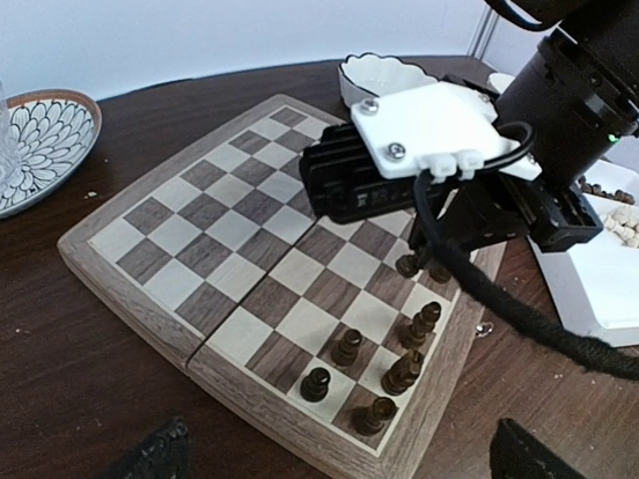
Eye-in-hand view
Where's the white tray at (624, 295) relative to the claw, left or right? -> Right
Measure the sideways offset of the dark pawn at (313, 388) from the jaws. -> Left 1.6cm
Along the gripper's pointing direction, how far is the fingertip plane from the dark pawn at (313, 388)? -> ~8.9cm
From the fingertips, how far forward (along the gripper axis) is the white tray at (624, 295)? -> ~23.3cm
